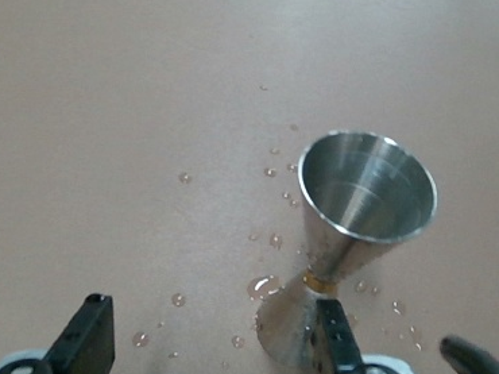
Tell me the horizontal and vertical moves to align the end effector with the small silver jigger located at <368, 192>. No need to be exact.
Answer:
Approximately 56 millimetres to the right and 40 millimetres up.
How much reach is still needed along the approach axis to get level with the small silver jigger located at <368, 192>? No need to be exact.
Answer:
The small silver jigger located at <368, 192>: 35 millimetres.
